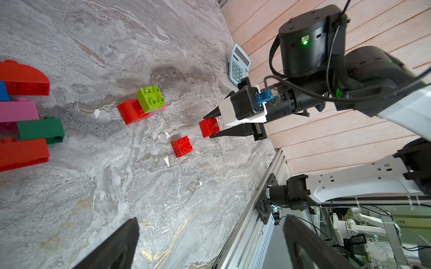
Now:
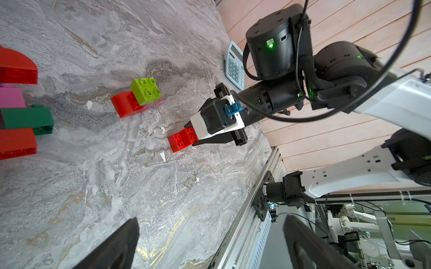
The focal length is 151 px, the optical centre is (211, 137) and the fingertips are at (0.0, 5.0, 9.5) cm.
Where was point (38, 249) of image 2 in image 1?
[50, 251]
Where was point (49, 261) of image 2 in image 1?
[60, 263]
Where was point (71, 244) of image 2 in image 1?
[80, 247]
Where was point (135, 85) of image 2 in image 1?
[141, 94]
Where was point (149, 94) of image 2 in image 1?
[153, 102]
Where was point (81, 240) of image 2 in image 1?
[89, 243]
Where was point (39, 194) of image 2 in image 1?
[51, 200]
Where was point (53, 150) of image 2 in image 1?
[63, 158]
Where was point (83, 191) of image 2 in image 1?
[91, 197]
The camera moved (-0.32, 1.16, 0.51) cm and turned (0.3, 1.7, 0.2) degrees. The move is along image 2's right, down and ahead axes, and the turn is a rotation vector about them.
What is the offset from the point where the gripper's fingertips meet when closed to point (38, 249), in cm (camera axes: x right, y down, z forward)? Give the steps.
Same point in image 1: (50, 251)
Lens distortion: small
With the camera's turn undone = (50, 251) rotated by (-0.3, -1.7, -0.2) degrees = (40, 257)
Shift in y = 257 - 249 = 8 px, too small to triangulate
Depth by eye: about 15.0 cm
Right of the camera: about -17.3 cm
Down from the camera: about 10.4 cm
Offset = (right, down, depth) - fingertips = (-17.3, 10.4, 15.0) - (0.0, 5.0, 9.5) = (-17.3, 5.4, 5.5) cm
Between the fingers? no
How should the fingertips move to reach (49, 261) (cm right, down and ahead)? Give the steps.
Same point in image 1: (60, 263)
Lens distortion: small
With the camera's turn undone = (60, 263) rotated by (-0.3, -1.7, -0.2) degrees = (51, 269)
Shift in y = 269 - 261 = 8 px, too small to triangulate
Depth by eye: about 15.2 cm
Right of the camera: about -16.5 cm
Down from the camera: about 11.7 cm
Offset = (right, down, depth) - fingertips = (-16.5, 11.7, 15.2) - (0.0, 5.0, 9.5) = (-16.5, 6.7, 5.7) cm
Between the fingers? no
